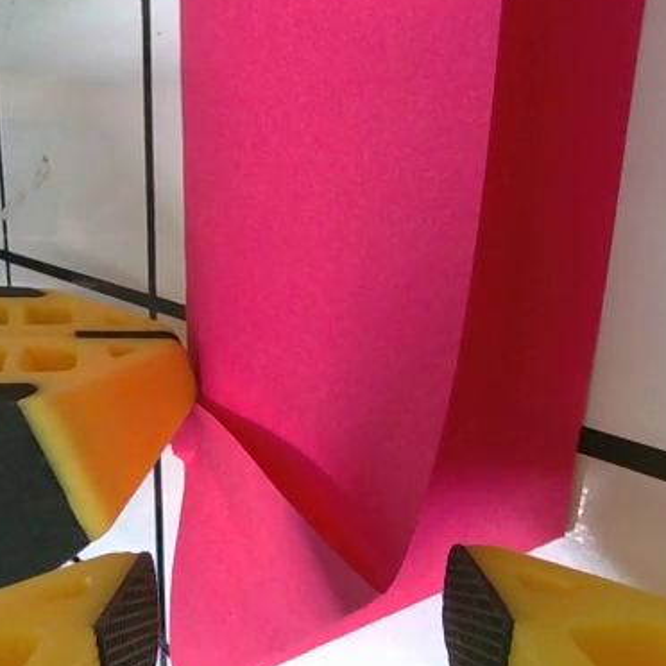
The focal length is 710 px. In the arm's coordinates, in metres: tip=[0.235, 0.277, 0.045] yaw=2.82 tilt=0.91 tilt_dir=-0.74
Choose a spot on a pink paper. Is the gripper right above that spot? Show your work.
Pink paper: pixel (412, 58)
Where the gripper would land: (370, 554)
Offset right in the image ≈ 0.009 m
Offset up in the image ≈ 0.066 m
Image right, in the arm's axes = (cos(yaw), sin(yaw)) = (cos(2.82), sin(2.82)) = (-0.949, 0.316)
Image up, in the arm's axes = (-sin(yaw), cos(yaw)) = (-0.316, -0.949)
Move = offset right · image right + offset up · image up = 0.009 · (-0.949, 0.316) + 0.066 · (-0.316, -0.949) = (-0.029, -0.060) m
Goal = tip + move = (0.235, 0.277) + (-0.029, -0.060) = (0.206, 0.217) m
Length of the move = √((-0.029)² + (-0.060)²) = 0.067 m
Lined up (within 0.02 m)? 0.067 ≥ 0.02, so no
